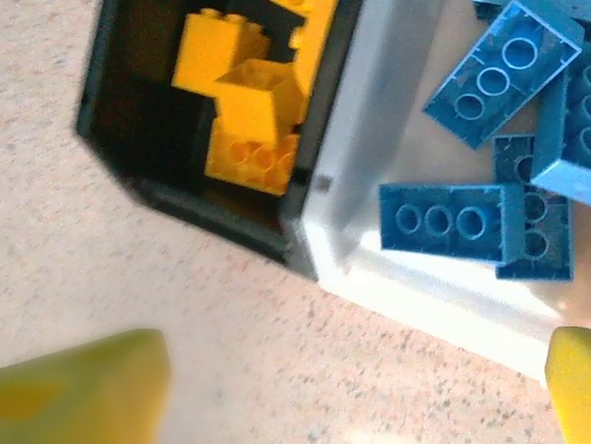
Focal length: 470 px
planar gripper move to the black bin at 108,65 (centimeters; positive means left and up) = [11.1, 2.5]
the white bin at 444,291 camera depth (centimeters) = 22.6
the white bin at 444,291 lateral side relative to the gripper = right
